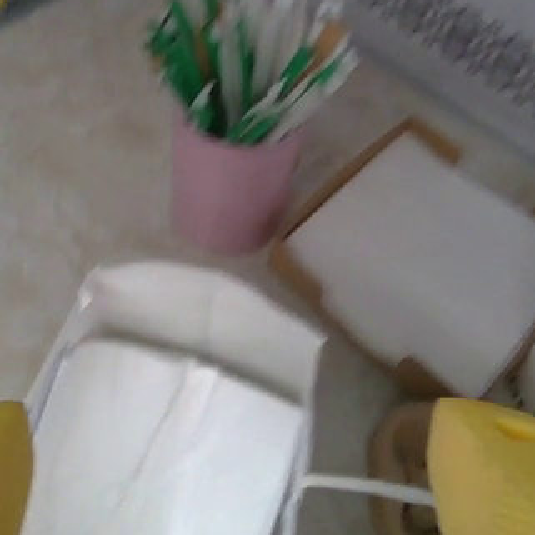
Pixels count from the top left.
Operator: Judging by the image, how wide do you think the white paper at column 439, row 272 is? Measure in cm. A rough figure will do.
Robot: 20 cm
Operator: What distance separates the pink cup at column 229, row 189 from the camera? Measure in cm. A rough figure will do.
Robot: 52 cm
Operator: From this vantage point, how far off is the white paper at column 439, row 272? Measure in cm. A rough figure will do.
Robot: 56 cm
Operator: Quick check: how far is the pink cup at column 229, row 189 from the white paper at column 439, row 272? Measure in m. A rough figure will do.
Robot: 0.20 m
